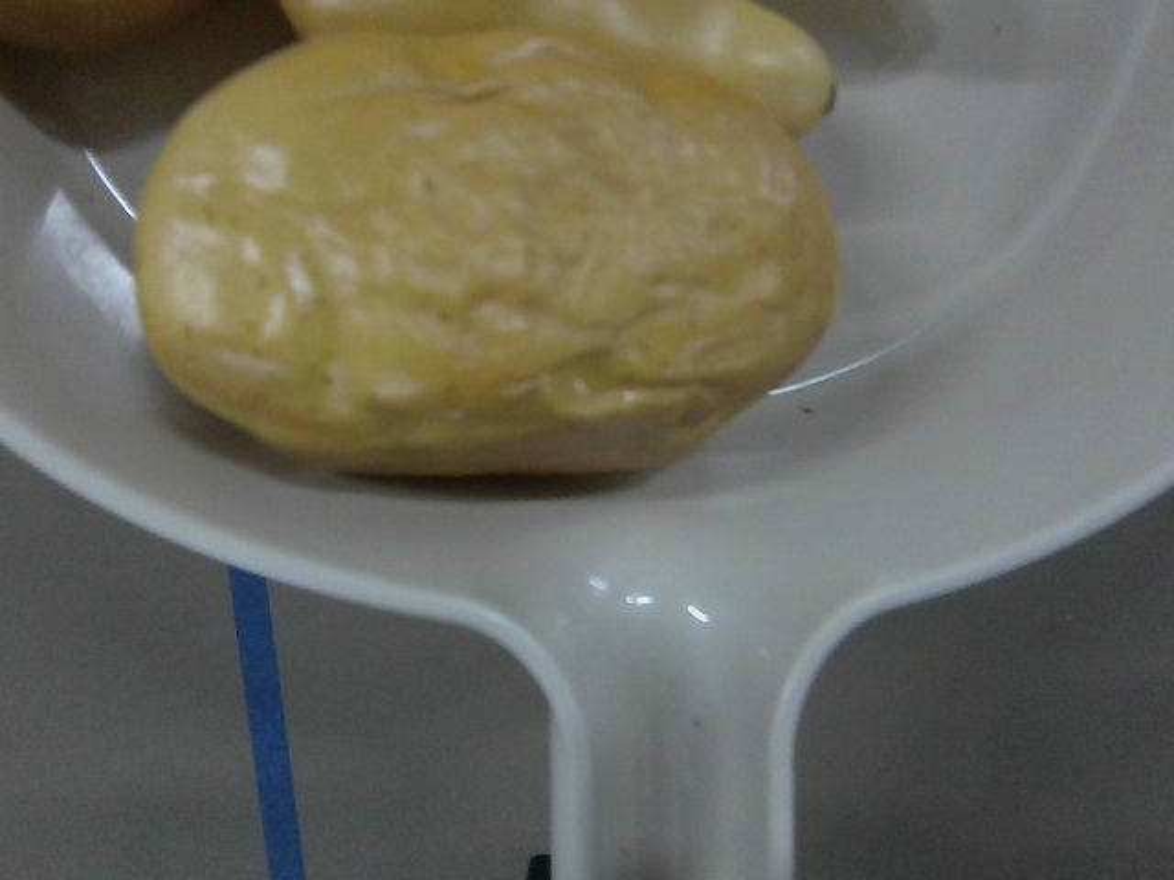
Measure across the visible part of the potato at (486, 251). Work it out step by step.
Actual span ≈ 9.1 cm
Edge pixels: (138, 256), (833, 248)
Span in pixels = √((833 − 138)² + (256 − 248)²) = 695 px
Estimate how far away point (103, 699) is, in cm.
23.5
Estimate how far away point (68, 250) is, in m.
0.132
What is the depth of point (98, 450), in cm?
9.9
